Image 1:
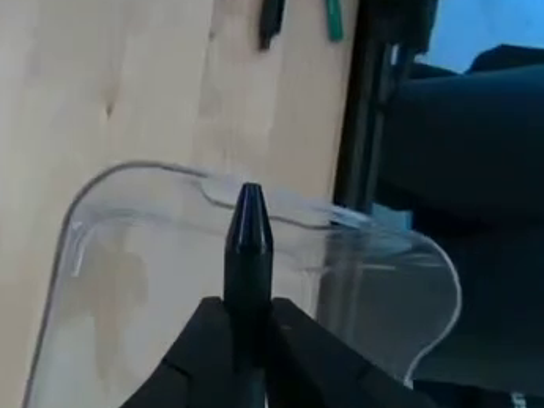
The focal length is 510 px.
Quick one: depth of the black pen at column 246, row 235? About 100 mm from the camera.
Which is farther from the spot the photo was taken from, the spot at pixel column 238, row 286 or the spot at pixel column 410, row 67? The spot at pixel column 410, row 67, I'd say.
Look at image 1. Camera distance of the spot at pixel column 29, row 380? Around 250 mm.
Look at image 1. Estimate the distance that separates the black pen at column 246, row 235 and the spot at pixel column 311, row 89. roughly 250 mm
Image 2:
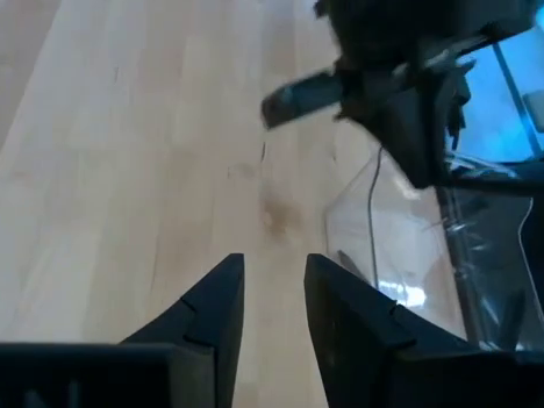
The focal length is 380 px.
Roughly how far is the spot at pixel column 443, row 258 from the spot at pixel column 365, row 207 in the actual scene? Somewhere around 110 mm.
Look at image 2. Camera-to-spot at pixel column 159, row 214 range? Depth: 332 mm.
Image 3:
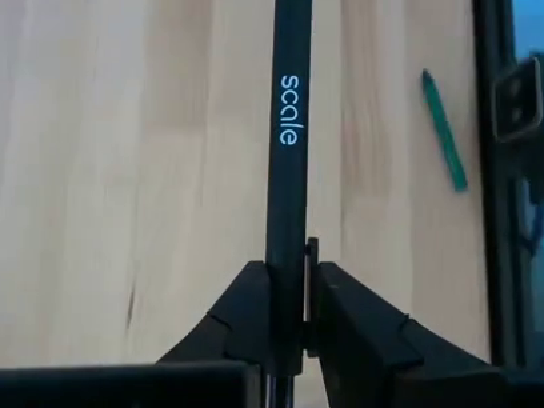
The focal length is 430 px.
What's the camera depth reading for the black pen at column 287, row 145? Close to 111 mm.
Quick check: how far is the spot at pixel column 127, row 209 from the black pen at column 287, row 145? Roughly 208 mm in a straight line.
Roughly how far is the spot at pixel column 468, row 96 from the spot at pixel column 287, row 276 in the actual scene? About 266 mm.
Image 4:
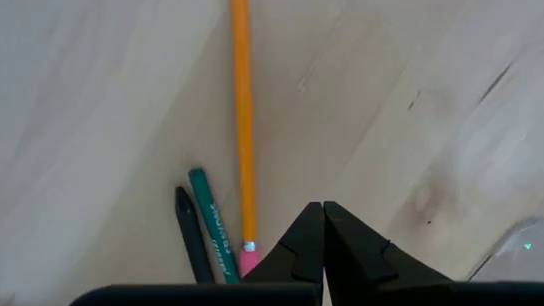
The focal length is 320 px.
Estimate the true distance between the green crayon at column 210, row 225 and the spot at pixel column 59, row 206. They're about 74 mm apart.
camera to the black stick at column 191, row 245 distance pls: Roughly 173 mm from the viewpoint.
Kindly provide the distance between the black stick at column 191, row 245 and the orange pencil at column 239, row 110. approx 76 mm
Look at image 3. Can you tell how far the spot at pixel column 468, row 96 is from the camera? Somewhere near 315 mm.
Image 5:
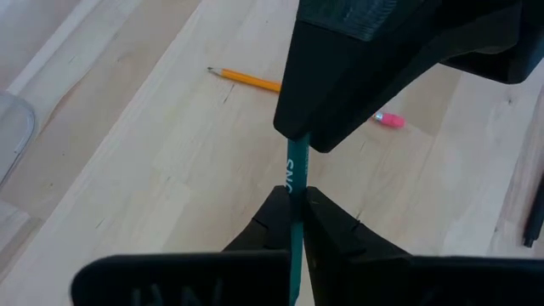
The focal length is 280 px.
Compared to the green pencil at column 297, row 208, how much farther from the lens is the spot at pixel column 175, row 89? Depth difference is 180 mm.
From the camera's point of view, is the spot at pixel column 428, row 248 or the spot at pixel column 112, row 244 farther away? I'd go with the spot at pixel column 428, row 248.
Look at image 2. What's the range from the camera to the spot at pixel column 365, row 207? 430 mm, roughly.
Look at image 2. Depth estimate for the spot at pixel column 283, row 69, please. I'd say 470 mm.
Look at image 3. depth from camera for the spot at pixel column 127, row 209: 292 mm, roughly.
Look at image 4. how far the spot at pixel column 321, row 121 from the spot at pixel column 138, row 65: Straight line: 93 mm.
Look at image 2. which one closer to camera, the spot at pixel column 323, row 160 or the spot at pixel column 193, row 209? The spot at pixel column 193, row 209 is nearer the lens.
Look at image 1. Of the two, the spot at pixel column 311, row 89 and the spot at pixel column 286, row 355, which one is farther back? Farther: the spot at pixel column 311, row 89
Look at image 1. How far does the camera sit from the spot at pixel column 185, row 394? Close to 62 mm.
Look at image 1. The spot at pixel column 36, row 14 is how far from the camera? Looks like 265 mm.
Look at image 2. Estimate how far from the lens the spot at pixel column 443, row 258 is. Close to 447 mm.
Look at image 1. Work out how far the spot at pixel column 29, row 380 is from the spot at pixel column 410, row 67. Approximately 294 mm.
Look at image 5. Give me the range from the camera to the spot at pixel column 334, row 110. I'd say 87 mm.
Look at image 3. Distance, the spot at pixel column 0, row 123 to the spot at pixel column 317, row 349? approx 302 mm
